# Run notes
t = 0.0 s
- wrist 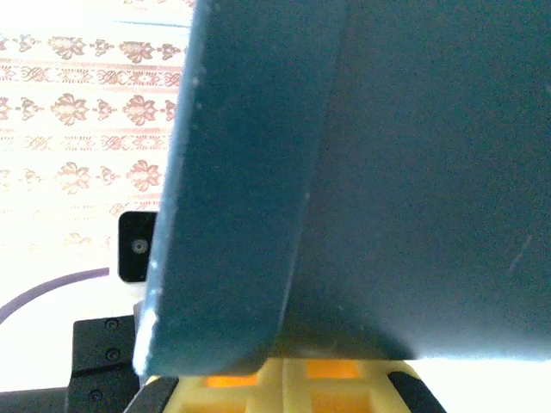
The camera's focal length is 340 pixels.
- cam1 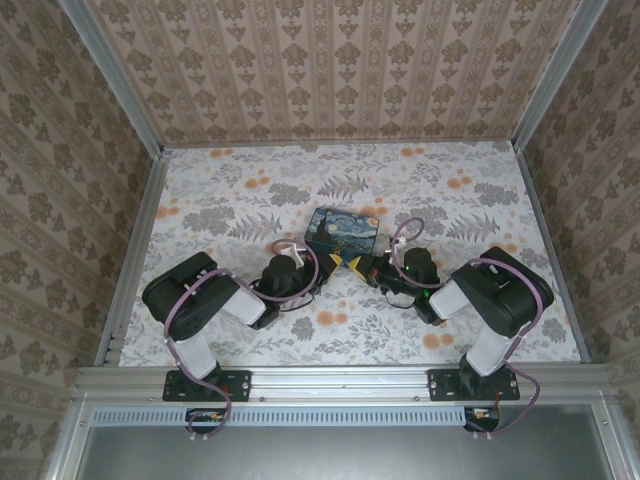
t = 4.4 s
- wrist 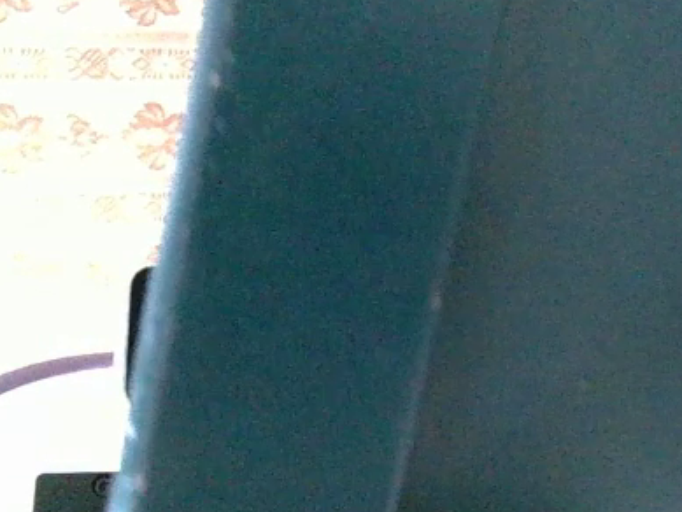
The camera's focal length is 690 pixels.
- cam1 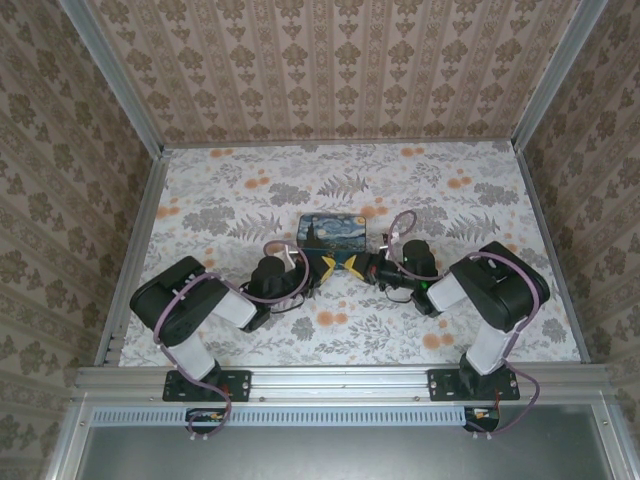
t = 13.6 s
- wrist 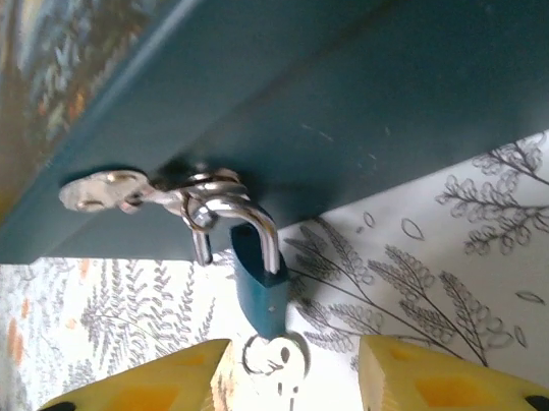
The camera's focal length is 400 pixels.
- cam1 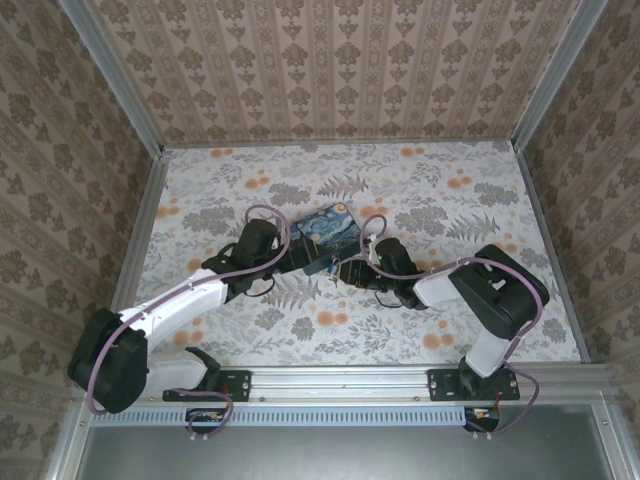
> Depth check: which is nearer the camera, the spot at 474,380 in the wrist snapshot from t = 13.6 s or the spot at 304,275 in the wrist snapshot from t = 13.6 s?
spot at 474,380 in the wrist snapshot from t = 13.6 s
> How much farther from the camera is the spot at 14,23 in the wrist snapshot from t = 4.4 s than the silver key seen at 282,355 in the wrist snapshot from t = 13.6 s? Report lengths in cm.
57.3
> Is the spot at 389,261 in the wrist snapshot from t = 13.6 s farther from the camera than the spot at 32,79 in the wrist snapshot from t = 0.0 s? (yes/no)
No.
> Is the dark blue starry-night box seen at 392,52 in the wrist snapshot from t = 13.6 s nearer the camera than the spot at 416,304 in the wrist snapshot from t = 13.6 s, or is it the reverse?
dark blue starry-night box seen at 392,52 in the wrist snapshot from t = 13.6 s
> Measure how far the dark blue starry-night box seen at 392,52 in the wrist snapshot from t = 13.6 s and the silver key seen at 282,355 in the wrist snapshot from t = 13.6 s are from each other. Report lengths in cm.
9.9
